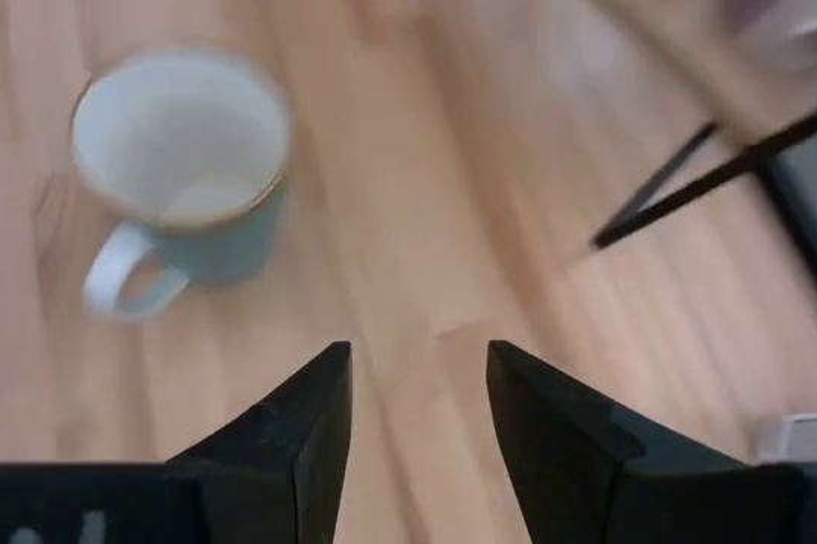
(1) how much the gripper must go left-right, up-down and front-back for touching the mug at (182, 123)?
a: right by 0.11 m, up by 0.04 m, forward by 0.16 m b: left by 0.11 m, up by 0.04 m, forward by 0.16 m c: right by 0.11 m, down by 0.04 m, forward by 0.16 m d: left by 0.11 m, down by 0.04 m, forward by 0.16 m
Solution: b
(2) How far must the fingertips go to be at the white handle?
a: 0.16 m b: 0.09 m c: 0.30 m
Solution: a
